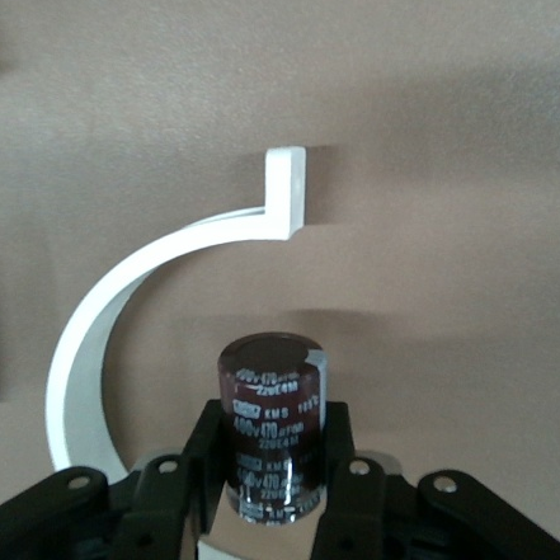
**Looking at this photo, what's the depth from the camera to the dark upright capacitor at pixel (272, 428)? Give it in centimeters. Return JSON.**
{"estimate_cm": 12.8}

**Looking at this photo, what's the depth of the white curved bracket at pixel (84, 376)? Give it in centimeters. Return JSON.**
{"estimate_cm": 17.2}

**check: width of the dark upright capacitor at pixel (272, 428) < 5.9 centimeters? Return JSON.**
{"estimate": true}

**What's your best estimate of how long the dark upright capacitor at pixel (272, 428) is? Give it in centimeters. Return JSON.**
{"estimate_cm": 5.3}

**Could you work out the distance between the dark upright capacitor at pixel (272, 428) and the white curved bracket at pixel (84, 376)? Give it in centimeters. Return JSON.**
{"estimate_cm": 8.2}

